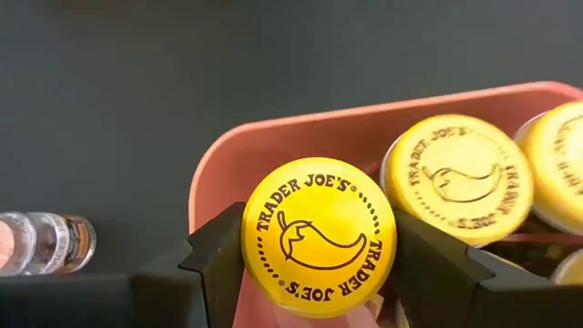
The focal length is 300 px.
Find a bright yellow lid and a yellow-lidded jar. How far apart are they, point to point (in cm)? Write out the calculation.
Bright yellow lid: pixel (319, 231), depth ≈ 8.6 cm
Yellow-lidded jar: pixel (549, 137), depth ≈ 10.6 cm
Gap across the image ≈ 9.0 cm
Depth gap = 10.6 - 8.6 = 2.0 cm
Straight-line distance = √(gap across the image² + depth gap²) = √(9.0² + 2.0²) = 9.2 cm
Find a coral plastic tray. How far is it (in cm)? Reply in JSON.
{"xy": [351, 135], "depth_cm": 15.8}
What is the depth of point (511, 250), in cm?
12.1
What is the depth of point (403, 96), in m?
0.231
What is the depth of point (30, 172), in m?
0.231
